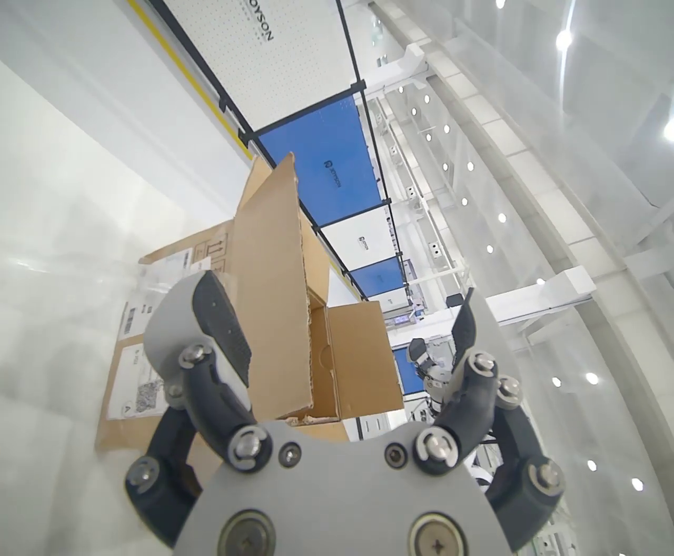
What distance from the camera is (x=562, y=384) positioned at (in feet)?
18.28

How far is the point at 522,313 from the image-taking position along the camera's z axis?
521.2cm

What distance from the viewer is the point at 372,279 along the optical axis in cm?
509.5

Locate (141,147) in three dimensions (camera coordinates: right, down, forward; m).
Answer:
(-0.981, -0.632, 1.162)

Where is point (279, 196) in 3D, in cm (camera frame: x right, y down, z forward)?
(-6.1, -7.8, 23.9)

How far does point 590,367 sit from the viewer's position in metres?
4.93

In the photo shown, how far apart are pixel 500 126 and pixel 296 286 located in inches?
313.46

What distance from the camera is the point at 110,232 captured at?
1.033 ft

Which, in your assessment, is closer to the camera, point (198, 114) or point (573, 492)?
point (198, 114)

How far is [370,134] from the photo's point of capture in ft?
8.21

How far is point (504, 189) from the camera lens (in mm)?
6020

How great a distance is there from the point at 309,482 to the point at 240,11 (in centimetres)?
239.3

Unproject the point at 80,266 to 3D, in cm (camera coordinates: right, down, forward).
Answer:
(-30.2, -1.4, 27.1)

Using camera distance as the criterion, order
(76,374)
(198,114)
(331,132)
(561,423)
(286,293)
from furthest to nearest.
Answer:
(561,423), (331,132), (198,114), (76,374), (286,293)

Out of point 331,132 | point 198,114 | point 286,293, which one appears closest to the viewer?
point 286,293

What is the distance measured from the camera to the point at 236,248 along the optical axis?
27.3 cm

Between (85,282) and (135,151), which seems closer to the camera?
(85,282)

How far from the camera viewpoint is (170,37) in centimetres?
156.7

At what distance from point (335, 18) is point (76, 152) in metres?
2.14

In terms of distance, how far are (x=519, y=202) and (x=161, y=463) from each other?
7.43 meters

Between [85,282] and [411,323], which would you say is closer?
[85,282]

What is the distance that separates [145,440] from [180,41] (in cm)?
238.6

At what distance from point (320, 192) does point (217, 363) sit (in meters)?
3.08
